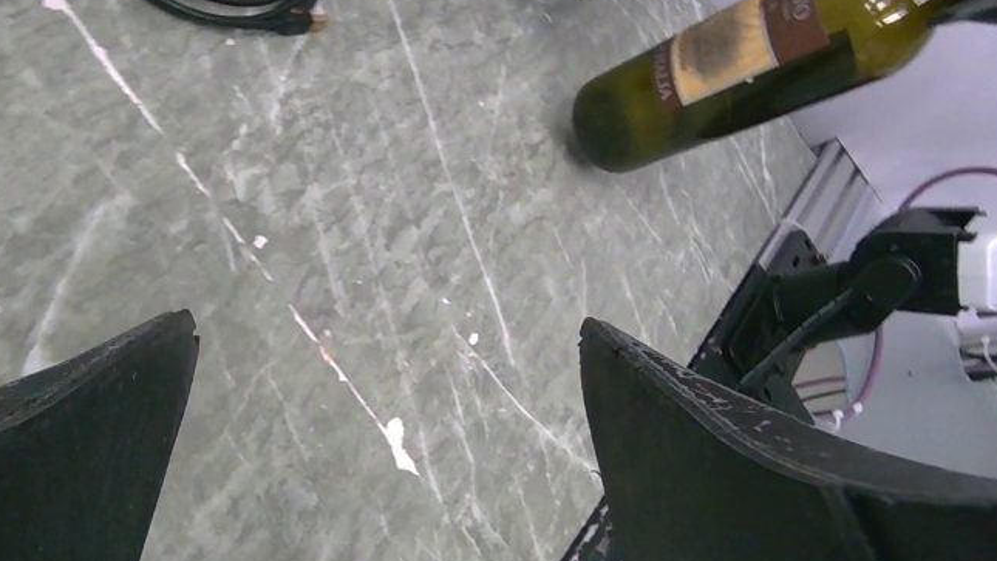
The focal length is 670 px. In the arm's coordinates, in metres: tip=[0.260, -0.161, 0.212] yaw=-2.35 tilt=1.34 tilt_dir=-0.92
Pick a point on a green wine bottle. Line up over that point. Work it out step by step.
Green wine bottle: at (826, 33)
Going straight down, the gripper lands at: (188, 439)
Error right in the picture ≈ 0.257 m
Error up in the picture ≈ 0.203 m
Picture right, in the arm's axes = (cos(yaw), sin(yaw)) = (cos(-2.35), sin(-2.35)) = (-0.703, -0.711)
Picture up, in the arm's axes = (-sin(yaw), cos(yaw)) = (0.711, -0.703)
Move = error right × picture right + error up × picture up = 0.257 × (-0.703, -0.711) + 0.203 × (0.711, -0.703) = (-0.036, -0.325) m
New position = tip + move = (0.260, -0.161) + (-0.036, -0.325) = (0.224, -0.486) m
Length of the move = √((-0.036)² + (-0.325)²) = 0.327 m
Lined up already (within 0.02 m)? 0.327 ≥ 0.02, so no
